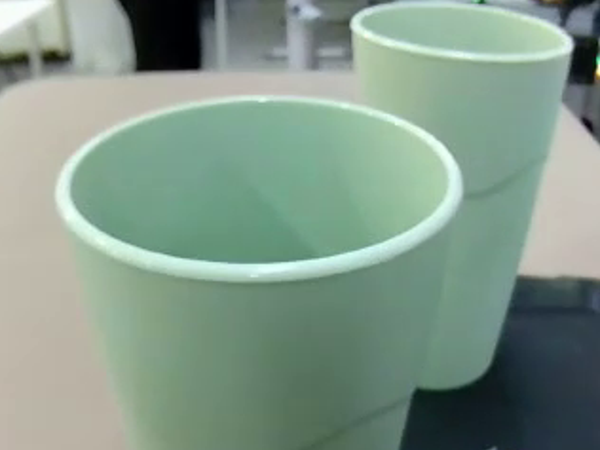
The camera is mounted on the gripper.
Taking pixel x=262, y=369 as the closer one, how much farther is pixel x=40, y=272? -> by 10.9 in
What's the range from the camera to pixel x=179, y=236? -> About 7.3 in from the camera.
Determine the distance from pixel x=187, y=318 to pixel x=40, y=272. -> Looks like 12.4 in.
